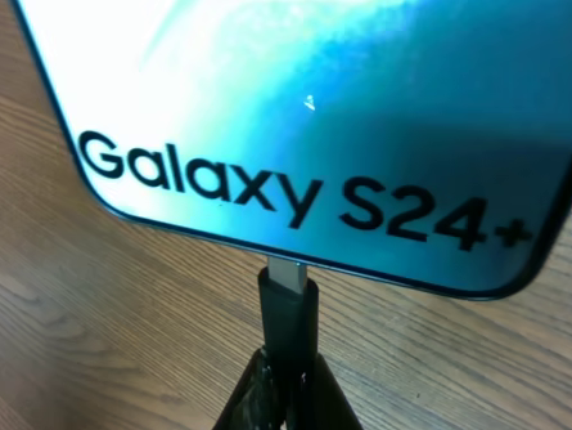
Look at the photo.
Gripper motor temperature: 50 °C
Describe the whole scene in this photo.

A phone-like device with a bright blue and white display fills the upper part of the view, with the words "Galaxy S24+" along its lower edge. Below it, a black piece with a grey metallic tip points up at the bottom edge of the device. The background is a brown surface with visible wood grain.

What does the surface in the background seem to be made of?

It seems to be made of wood, or a wood-look material.

What's the z-distance of the phone near <316, 107> from the camera (cm)?

5.0

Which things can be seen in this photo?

A phone-like device, a black piece with a grey metallic tip, dark parts at the bottom edge that are probably the gripper, and a brown wood-grain surface.

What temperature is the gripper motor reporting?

The gripper motor is reporting 50 °C.

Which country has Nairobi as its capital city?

Nairobi is the capital of Kenya.

